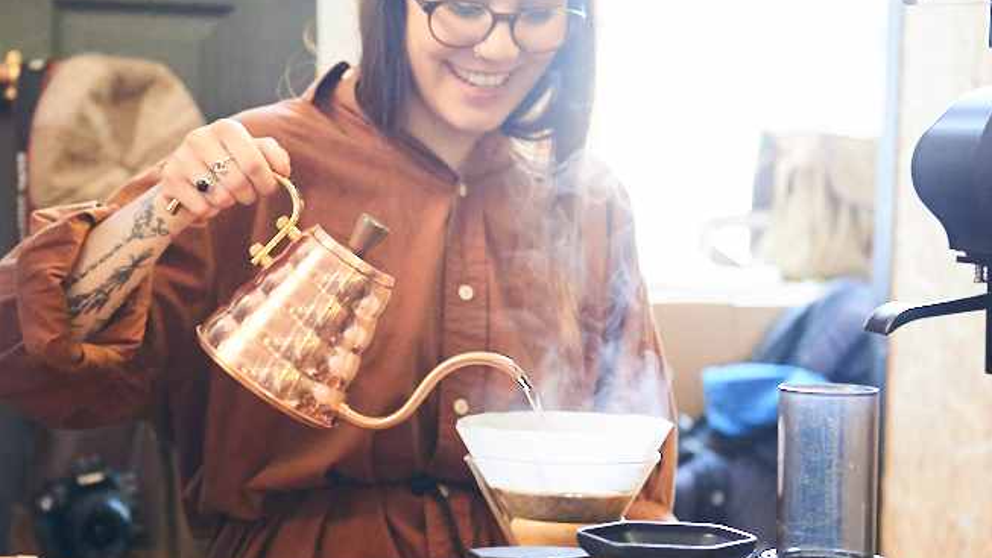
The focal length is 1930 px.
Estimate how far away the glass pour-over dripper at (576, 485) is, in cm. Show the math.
Endpoints: (456, 432), (672, 432)
Physical size ≈ 19.0 cm
Apparent size = 672 − 456 = 216 px
Distance from the camera = focal length × physical size / apparent size = 1930 × 19.0 / 216 = 169.8 cm
